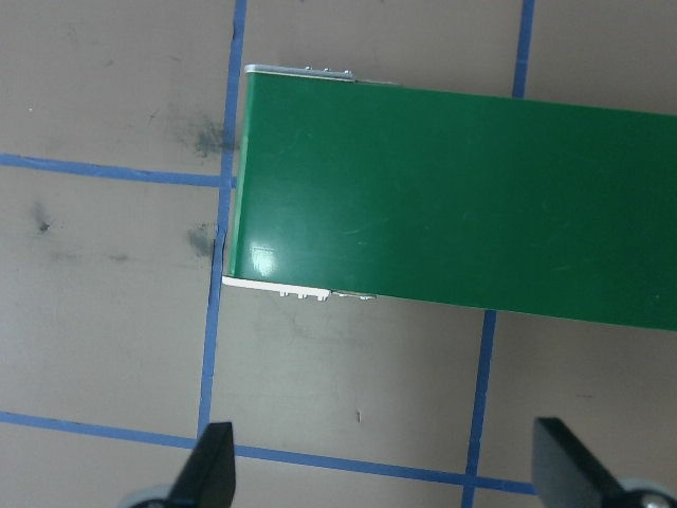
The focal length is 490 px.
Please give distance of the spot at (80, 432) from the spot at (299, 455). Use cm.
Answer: Roughly 20.5 centimetres.
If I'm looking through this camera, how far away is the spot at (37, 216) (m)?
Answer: Roughly 0.443 metres.
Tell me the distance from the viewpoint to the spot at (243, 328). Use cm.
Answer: That's 43.4 centimetres.
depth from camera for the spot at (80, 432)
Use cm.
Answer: Looks like 45.0 centimetres.
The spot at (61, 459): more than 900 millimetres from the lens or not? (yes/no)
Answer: No.
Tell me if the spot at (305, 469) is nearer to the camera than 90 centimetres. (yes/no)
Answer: Yes.
